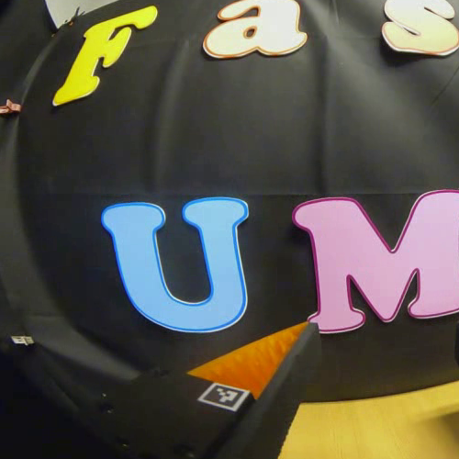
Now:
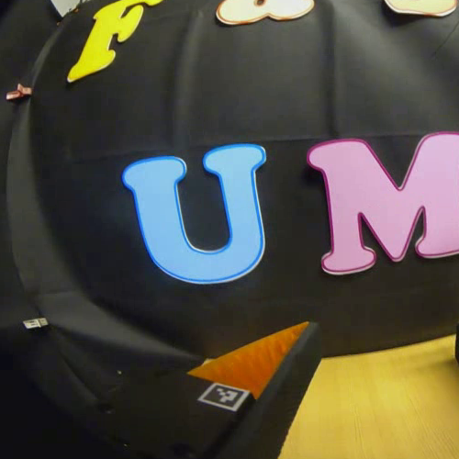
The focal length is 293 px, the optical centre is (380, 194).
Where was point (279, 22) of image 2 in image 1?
[268, 58]
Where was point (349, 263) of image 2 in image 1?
[336, 324]
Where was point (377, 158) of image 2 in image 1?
[369, 218]
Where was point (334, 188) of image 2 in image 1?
[322, 249]
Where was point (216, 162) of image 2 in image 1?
[196, 215]
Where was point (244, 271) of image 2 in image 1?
[226, 324]
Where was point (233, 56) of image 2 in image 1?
[218, 94]
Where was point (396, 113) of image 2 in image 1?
[391, 168]
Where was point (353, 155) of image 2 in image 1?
[343, 215]
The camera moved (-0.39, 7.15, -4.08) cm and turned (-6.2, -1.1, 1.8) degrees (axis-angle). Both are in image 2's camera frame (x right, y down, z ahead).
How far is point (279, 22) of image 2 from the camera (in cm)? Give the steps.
Same point in image 1: (268, 58)
Lens distortion: too large to triangulate
Depth ≈ 51.2 cm
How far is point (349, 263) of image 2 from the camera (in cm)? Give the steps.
Same point in image 1: (336, 324)
Lens distortion: too large to triangulate
Depth ≈ 58.9 cm
